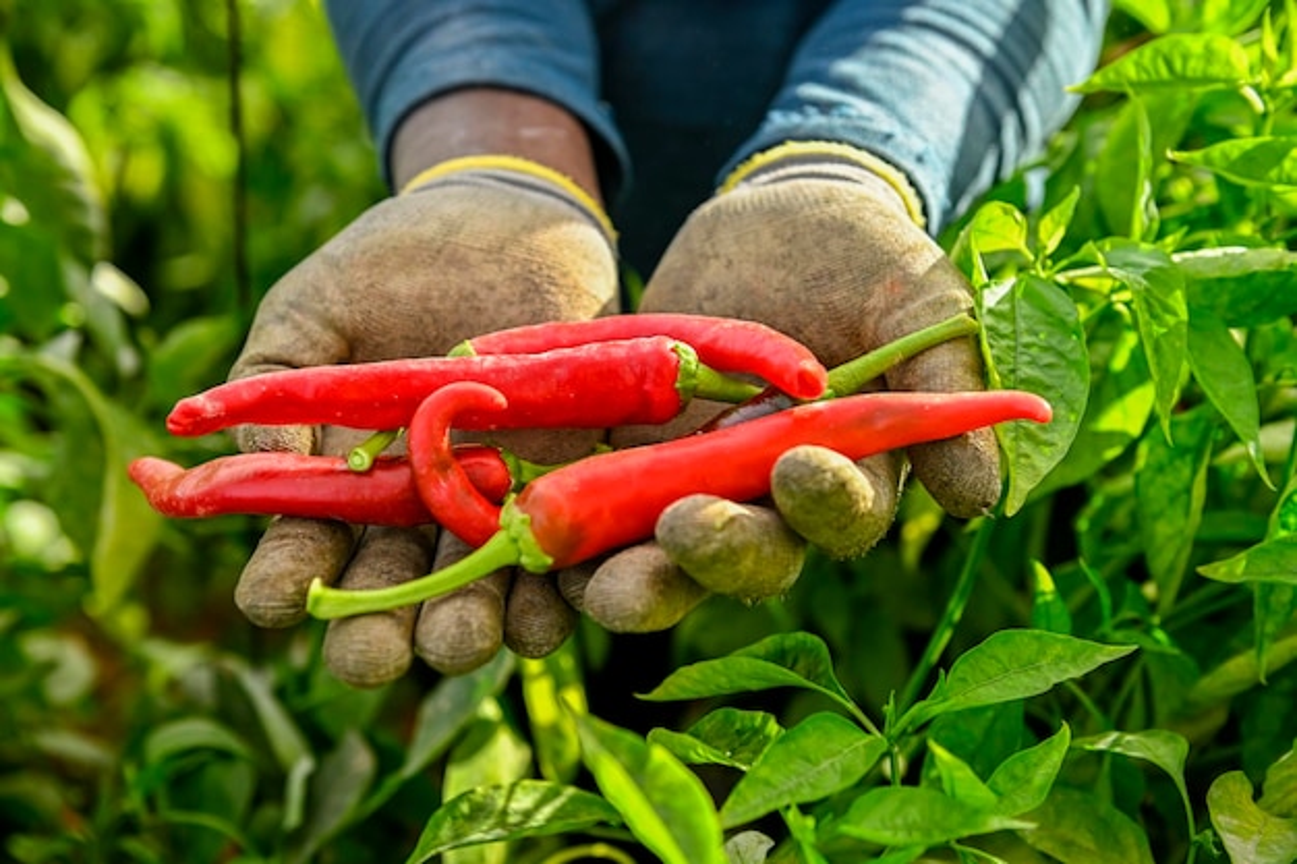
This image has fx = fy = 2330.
Confirm or deny: the dirty work glove near column 425, row 309 is wider than 6 inches. No
What is the maximum extent of the bunch of red peppers? In inches, please. Round it. 10 inches
How long is the long curved chili pepper near column 668, row 477 from one end to the other? In inches, please. Round it. 8 inches
Of the bunch of red peppers and the yellow glove cuff near column 516, row 168, which has the smaller depth? The bunch of red peppers
